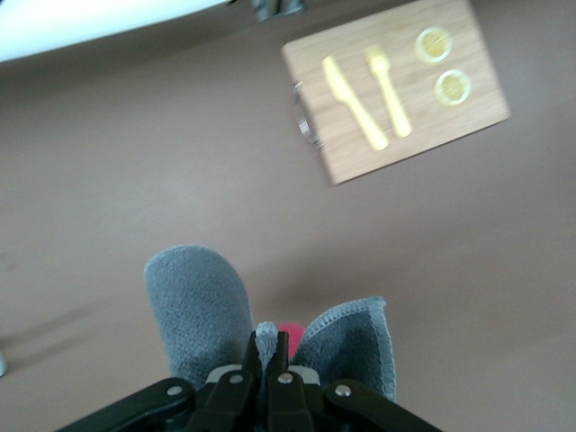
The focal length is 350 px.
(1) Camera distance of the surface at (396, 202) (centimeters)? Round it. Just the number.
Solution: 60
(2) how far the surface at (351, 212) from the surface at (128, 405)
Report lengths in centimeters. Round it. Just the number.
Solution: 51
(3) Find the grey cloth. Give the pixel, then the depth in centimeters. If something is missing from the image, reply 'NOT_FOUND'.
Solution: (201, 310), 17 cm
